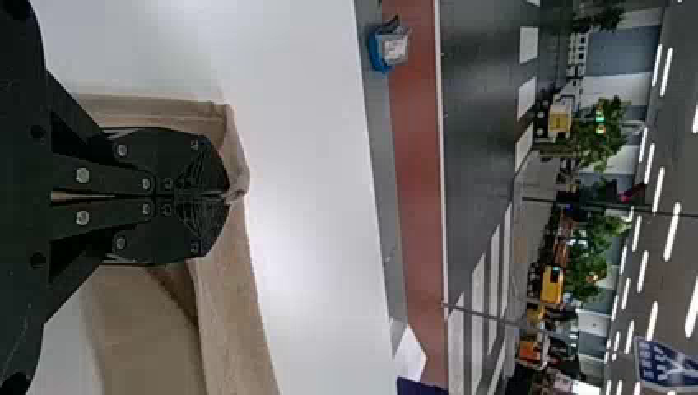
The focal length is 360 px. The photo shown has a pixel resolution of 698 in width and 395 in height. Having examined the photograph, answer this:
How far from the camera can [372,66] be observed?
80.98 inches

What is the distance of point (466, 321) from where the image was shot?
4554 millimetres

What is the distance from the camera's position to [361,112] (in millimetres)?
527

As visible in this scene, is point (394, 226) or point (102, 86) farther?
point (394, 226)

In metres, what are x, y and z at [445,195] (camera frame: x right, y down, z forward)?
(0.926, -0.009, 3.440)

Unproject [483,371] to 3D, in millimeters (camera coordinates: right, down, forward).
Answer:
(2182, 2857, 5766)

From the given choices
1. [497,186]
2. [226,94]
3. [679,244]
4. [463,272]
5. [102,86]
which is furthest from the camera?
[679,244]

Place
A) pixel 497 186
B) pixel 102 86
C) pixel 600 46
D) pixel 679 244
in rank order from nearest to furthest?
pixel 102 86
pixel 497 186
pixel 679 244
pixel 600 46

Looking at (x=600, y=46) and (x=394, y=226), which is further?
(x=600, y=46)

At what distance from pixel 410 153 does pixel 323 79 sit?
89.88 inches

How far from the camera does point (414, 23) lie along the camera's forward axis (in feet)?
8.215

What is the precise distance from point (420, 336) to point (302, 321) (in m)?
3.096

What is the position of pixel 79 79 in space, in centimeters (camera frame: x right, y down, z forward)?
(-19.5, -8.4, 25.6)

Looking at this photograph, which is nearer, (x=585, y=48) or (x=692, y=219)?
(x=692, y=219)

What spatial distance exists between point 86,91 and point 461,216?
397.8 centimetres

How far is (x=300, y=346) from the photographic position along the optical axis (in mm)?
479

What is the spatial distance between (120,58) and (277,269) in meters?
0.267

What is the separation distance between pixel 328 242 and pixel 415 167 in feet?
7.748

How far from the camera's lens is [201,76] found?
1.081ft

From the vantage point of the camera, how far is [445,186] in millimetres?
3415

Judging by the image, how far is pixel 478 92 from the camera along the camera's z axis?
405.8cm

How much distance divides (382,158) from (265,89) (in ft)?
6.274

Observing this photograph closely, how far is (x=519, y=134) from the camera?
6533 millimetres
